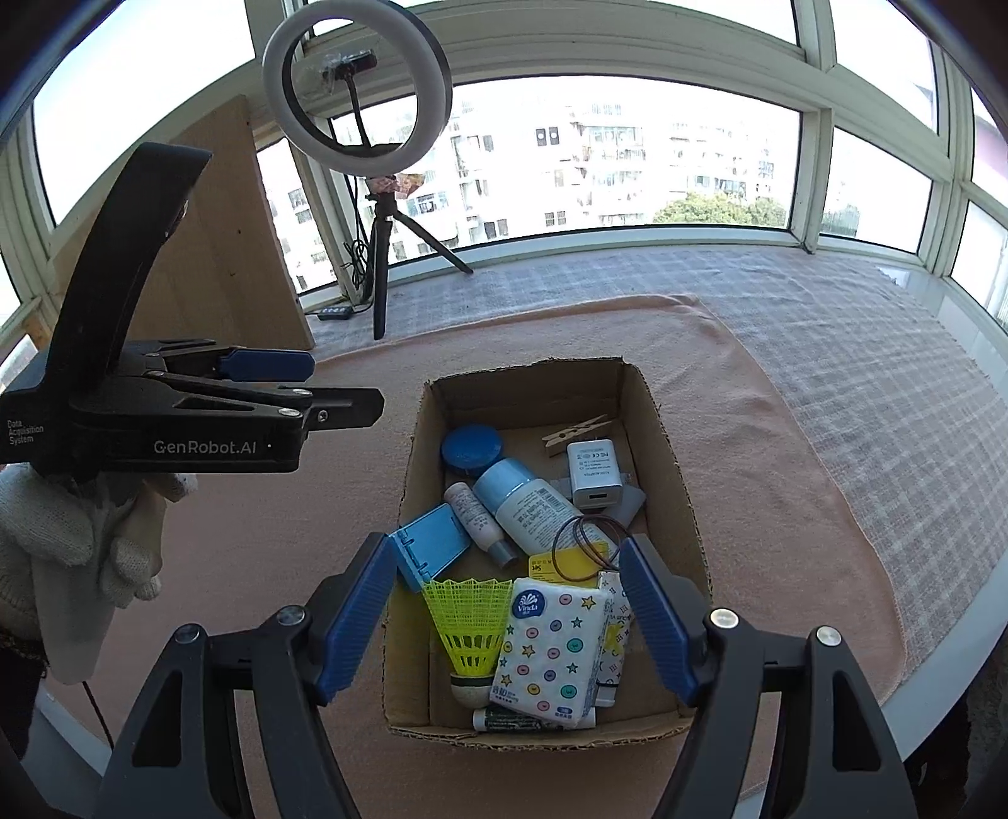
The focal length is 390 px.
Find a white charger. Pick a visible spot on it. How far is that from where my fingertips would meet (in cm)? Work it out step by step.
Where the fingertips would meet: pixel (509, 544), depth ≈ 12.9 cm
White charger: pixel (596, 482), depth ≈ 26.0 cm
Ahead = object depth − fingertip depth = 26.0 − 12.9 = 13.1 cm
Right of the fingertips ≈ 6.1 cm
Down from the fingertips ≈ -0.6 cm
Total distance = √(ahead² + right² + down²) = √(13.1² + 6.1² + (-0.6)²) = 14.5 cm
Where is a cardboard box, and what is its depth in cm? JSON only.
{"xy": [530, 402], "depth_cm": 32.8}
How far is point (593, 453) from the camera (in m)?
0.279
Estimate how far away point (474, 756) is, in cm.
18.1
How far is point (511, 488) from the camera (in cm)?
26.7
